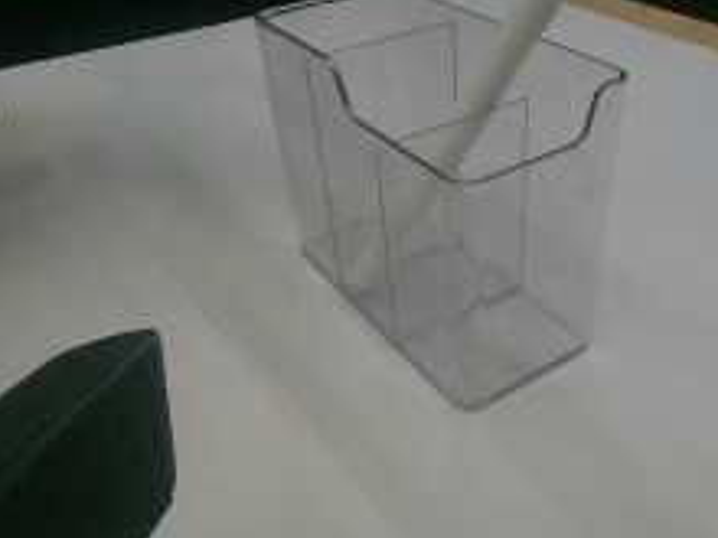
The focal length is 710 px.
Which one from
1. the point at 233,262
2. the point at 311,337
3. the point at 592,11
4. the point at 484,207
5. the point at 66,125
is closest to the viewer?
the point at 484,207

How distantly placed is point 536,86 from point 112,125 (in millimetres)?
304

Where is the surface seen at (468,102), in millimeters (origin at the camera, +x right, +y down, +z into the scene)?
(38, -56, 242)

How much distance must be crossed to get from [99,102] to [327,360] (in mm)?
304

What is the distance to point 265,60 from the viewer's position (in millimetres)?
264

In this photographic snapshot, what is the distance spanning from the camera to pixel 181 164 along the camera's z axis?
401 mm

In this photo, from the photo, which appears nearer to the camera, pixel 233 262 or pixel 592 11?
pixel 233 262

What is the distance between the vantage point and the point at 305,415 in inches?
9.44

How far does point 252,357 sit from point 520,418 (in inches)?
3.97

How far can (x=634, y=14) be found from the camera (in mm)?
614

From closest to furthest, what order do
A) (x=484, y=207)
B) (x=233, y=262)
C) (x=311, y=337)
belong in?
(x=484, y=207), (x=311, y=337), (x=233, y=262)

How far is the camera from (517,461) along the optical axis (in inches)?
8.46

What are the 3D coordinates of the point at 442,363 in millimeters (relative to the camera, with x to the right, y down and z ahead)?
(28, 31, 231)

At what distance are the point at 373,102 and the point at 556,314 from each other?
4.06 inches

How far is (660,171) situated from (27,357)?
0.302 m

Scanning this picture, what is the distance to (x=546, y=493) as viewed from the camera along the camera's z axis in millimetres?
204

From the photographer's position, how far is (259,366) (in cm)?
26.1

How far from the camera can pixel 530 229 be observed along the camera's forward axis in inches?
7.95

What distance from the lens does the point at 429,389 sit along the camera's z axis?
24.5cm

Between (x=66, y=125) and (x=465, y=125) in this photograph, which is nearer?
(x=465, y=125)

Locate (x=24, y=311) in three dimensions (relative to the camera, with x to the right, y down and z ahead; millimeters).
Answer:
(-136, 18, 302)

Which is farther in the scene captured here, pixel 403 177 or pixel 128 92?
pixel 128 92

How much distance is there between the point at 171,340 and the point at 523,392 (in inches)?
5.31
